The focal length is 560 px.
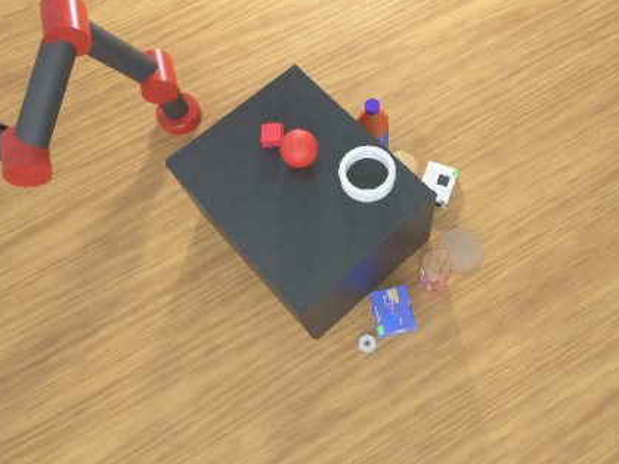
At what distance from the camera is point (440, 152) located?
123.2cm

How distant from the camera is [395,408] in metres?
1.044

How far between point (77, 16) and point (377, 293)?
728 millimetres

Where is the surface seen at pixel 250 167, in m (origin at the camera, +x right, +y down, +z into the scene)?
(-0.104, -0.115, 1.025)

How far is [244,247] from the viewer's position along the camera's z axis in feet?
3.175

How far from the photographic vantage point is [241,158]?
1034 mm

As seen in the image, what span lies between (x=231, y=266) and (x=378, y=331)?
1.115 feet

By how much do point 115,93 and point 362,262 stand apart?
809 millimetres

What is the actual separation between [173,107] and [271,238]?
1.547 feet

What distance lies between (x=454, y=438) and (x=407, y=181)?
47.7cm

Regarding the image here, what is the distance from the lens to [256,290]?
1.167 meters

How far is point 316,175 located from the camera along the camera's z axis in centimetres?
100.2

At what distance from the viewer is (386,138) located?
1.170m

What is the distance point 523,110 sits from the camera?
1247mm

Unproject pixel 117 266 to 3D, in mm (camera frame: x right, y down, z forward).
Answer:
(-398, 73, 1227)

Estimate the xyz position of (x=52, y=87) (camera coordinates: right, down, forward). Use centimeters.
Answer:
(-44.2, -24.9, 102.9)

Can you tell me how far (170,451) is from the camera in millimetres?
1071
